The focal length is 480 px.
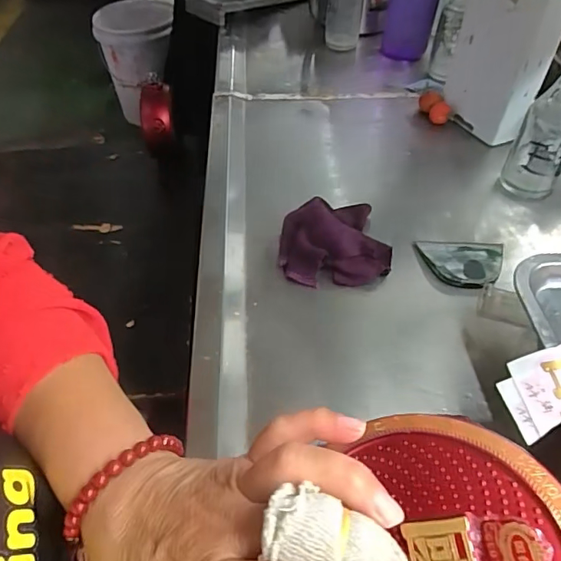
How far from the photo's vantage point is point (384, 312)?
441mm

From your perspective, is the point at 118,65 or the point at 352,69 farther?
the point at 118,65

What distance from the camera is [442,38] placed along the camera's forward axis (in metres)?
0.713

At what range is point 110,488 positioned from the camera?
0.733ft

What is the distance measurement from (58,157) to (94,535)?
3.125 feet

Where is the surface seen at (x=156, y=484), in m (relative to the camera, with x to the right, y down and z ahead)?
(-0.058, 0.095, 0.220)

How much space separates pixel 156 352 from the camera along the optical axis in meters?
0.707

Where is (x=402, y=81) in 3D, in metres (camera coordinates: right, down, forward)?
(0.179, -0.291, 0.726)

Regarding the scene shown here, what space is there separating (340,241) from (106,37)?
1.624 meters

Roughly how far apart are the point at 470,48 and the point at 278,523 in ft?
1.986

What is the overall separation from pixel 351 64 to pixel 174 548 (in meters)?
0.772

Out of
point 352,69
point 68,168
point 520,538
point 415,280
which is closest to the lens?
point 520,538

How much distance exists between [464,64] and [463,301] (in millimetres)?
327

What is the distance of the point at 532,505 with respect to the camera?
192 millimetres

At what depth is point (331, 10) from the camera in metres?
0.756

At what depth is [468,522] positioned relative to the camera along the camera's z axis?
7.67 inches

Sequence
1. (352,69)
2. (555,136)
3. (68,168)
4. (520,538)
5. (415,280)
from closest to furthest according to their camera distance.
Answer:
1. (520,538)
2. (415,280)
3. (555,136)
4. (352,69)
5. (68,168)

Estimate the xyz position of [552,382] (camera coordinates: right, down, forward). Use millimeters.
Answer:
(173, 65, 310)

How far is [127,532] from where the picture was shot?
205mm

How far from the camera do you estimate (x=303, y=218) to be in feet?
1.560

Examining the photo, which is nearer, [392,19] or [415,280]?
[415,280]

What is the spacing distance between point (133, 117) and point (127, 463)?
192.5 cm

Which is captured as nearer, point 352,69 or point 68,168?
point 352,69
